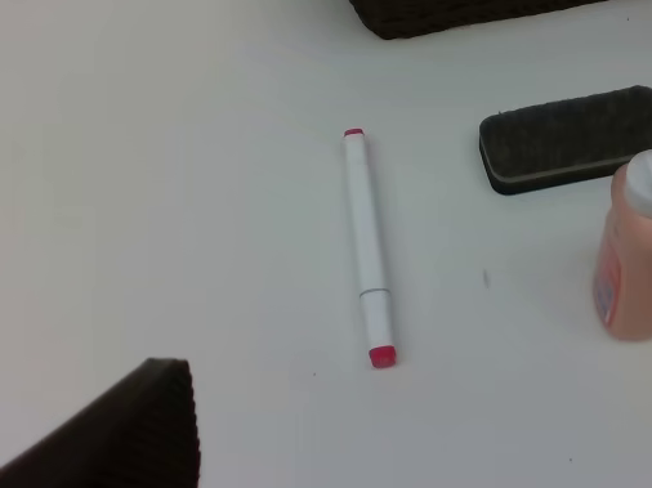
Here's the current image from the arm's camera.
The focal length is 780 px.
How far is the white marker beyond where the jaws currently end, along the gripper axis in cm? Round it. 27 cm
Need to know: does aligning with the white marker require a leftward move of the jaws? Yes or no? yes
